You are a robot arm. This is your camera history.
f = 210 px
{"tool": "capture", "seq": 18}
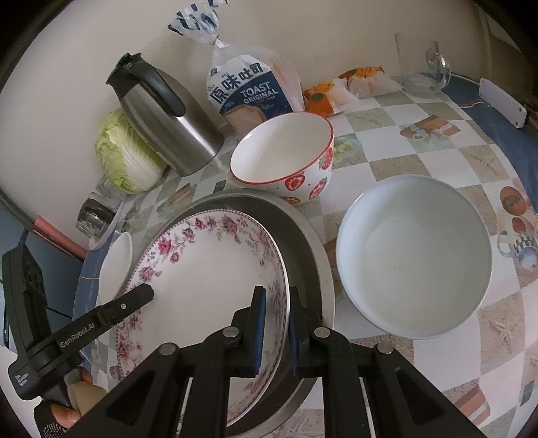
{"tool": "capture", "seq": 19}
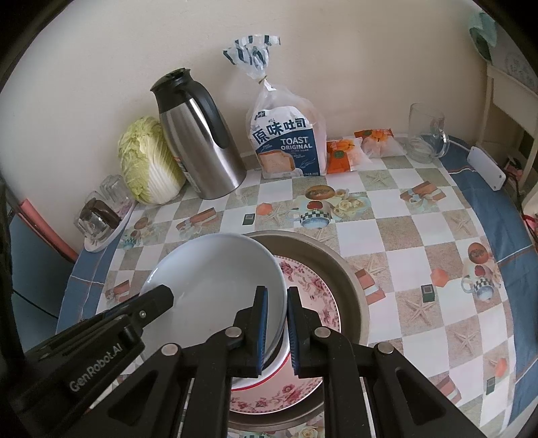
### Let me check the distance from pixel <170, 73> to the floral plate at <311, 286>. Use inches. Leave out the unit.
15.5

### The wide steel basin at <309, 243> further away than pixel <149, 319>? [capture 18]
No.

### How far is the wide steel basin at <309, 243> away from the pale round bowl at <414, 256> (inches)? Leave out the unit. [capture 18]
3.4

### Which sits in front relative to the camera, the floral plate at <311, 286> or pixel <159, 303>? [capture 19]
pixel <159, 303>

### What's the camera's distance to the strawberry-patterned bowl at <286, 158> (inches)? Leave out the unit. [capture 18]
9.5

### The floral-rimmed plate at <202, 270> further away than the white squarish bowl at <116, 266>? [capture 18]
No.

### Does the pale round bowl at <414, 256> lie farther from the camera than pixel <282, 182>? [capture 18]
No.

